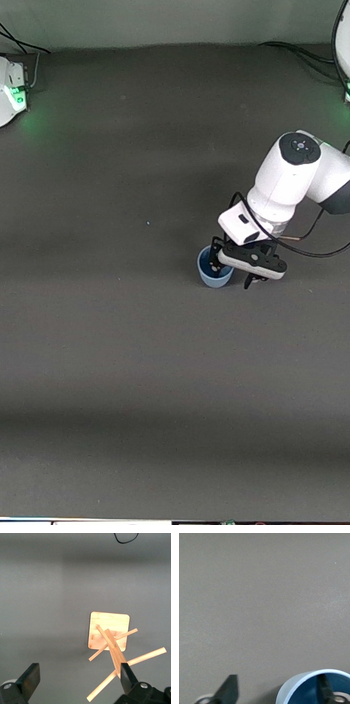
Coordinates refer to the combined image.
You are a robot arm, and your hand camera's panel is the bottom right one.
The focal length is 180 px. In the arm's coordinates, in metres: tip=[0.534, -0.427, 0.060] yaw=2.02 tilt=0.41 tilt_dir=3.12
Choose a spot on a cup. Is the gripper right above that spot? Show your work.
Cup: pixel (298, 702)
Spot straight below the gripper: (271, 684)
Gap right in the image ≈ 0.034 m
Gap up in the image ≈ -0.022 m
Image right, in the arm's axes = (cos(yaw), sin(yaw)) = (cos(2.02), sin(2.02)) = (-0.434, 0.901)
Image up, in the arm's axes = (-sin(yaw), cos(yaw)) = (-0.901, -0.434)
Move = gap right · image right + gap up · image up = 0.034 · (-0.434, 0.901) + (-0.022) · (-0.901, -0.434) = (0.005, 0.040) m
Target = tip + move = (0.534, -0.427) + (0.005, 0.040) = (0.539, -0.387) m
Distance to move = √(0.005² + 0.040²) = 0.040 m
Lined up (within 0.02 m)? 0.040 ≥ 0.02, so no
